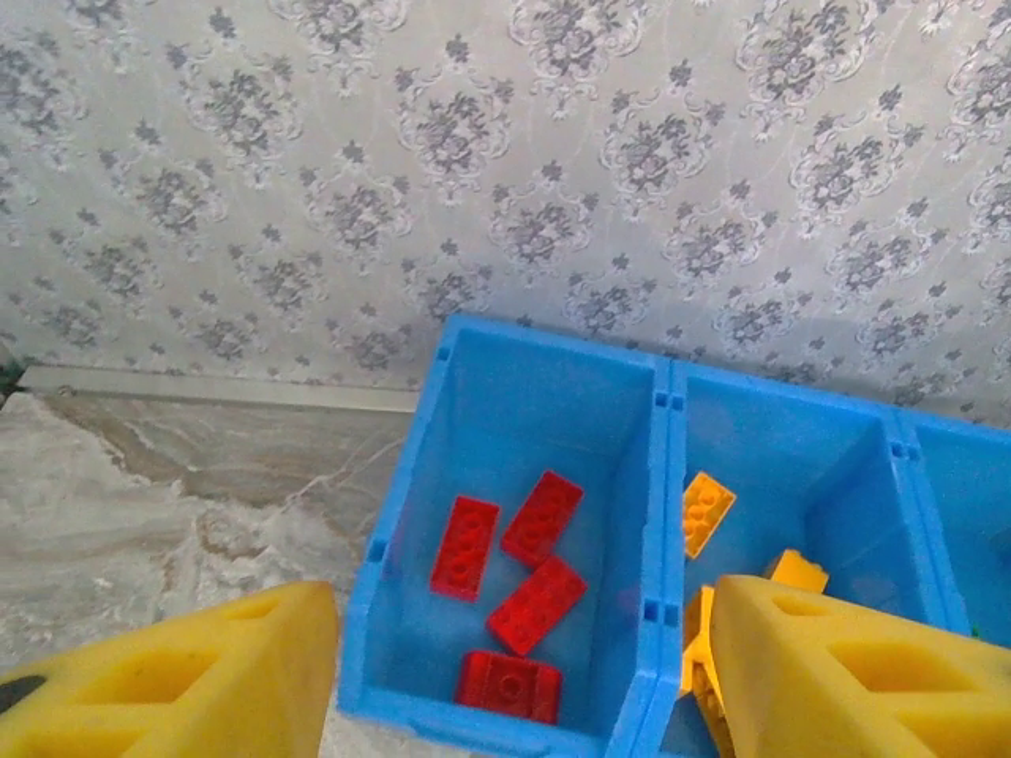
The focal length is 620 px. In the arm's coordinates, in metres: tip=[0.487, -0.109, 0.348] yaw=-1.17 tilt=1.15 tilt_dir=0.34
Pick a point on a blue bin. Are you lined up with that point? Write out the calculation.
Blue bin: pixel (517, 403)
Going straight down, the gripper lands: below the picture
Error right in the picture ≈ 0.032 m
Error up in the picture ≈ 0.250 m
Picture right, in the arm's axes = (cos(yaw), sin(yaw)) = (cos(-1.17), sin(-1.17)) = (0.390, -0.921)
Picture up, in the arm's axes = (-sin(yaw), cos(yaw)) = (0.921, 0.390)
Move = error right × picture right + error up × picture up = 0.032 × (0.390, -0.921) + 0.250 × (0.921, 0.390) = (0.243, 0.068) m
Goal = tip + move = (0.487, -0.109) + (0.243, 0.068) = (0.730, -0.041) m
Length of the move = √(0.243² + 0.068²) = 0.252 m
Lined up (within 0.02 m)? 0.252 ≥ 0.02, so no
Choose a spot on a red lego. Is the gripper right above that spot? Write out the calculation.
Red lego: pixel (539, 525)
Going straight down, the gripper lands: below the picture
Error right in the picture ≈ 0.051 m
Error up in the picture ≈ 0.169 m
Picture right, in the arm's axes = (cos(yaw), sin(yaw)) = (cos(-1.17), sin(-1.17)) = (0.390, -0.921)
Picture up, in the arm's axes = (-sin(yaw), cos(yaw)) = (0.921, 0.390)
Move = error right × picture right + error up × picture up = 0.051 × (0.390, -0.921) + 0.169 × (0.921, 0.390) = (0.176, 0.019) m
Goal = tip + move = (0.487, -0.109) + (0.176, 0.019) = (0.663, -0.090) m
Length of the move = √(0.176² + 0.019²) = 0.177 m
Lined up (within 0.02 m)? 0.177 ≥ 0.02, so no
